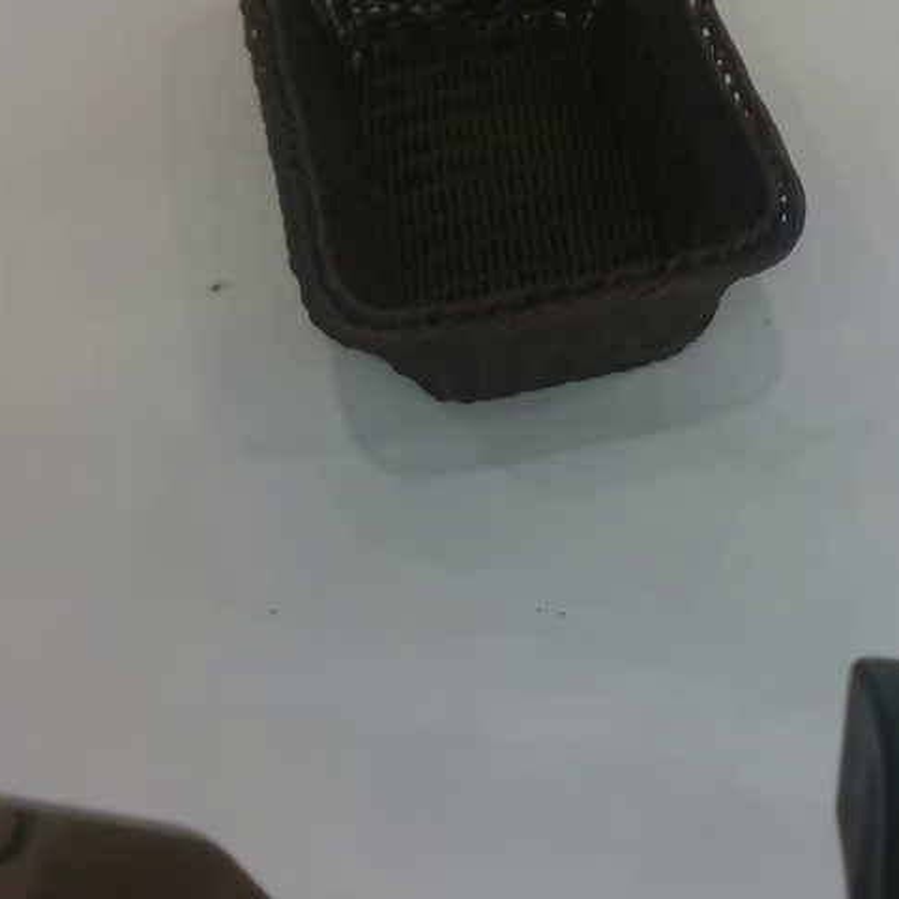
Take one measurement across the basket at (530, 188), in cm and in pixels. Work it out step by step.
True span ≈ 20.0 cm
Edge pixels: (281, 200), (802, 200)
Span in pixels = 802 − 281 = 521 px
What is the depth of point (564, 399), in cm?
52.0
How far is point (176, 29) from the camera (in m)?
0.65
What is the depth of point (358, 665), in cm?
45.3
